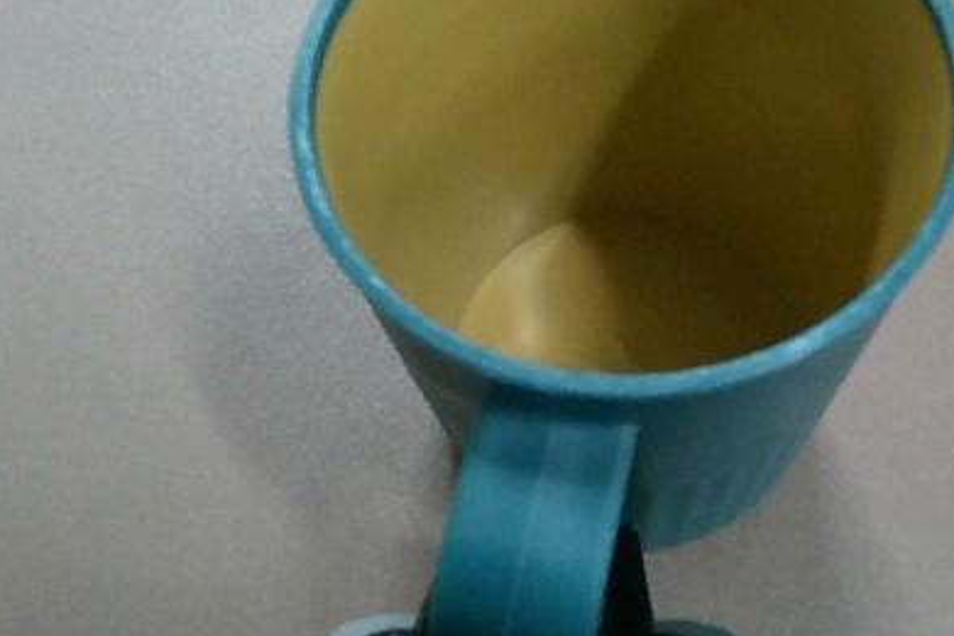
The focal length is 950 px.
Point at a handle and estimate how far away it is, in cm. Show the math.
Position in the image: (514, 610)
Edges: (446, 526), (610, 565)
Apparent size = √((610 - 446)² + (565 - 526)²) = 169 px
True size ≈ 1.8 cm
Depth = focal length × true size / apparent size = 950 × 1.8 / 169 = 10.1 cm
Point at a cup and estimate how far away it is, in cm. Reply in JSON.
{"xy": [634, 103], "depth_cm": 17.1}
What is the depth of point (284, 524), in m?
0.182
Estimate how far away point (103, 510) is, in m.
0.181
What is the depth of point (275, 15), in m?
0.244
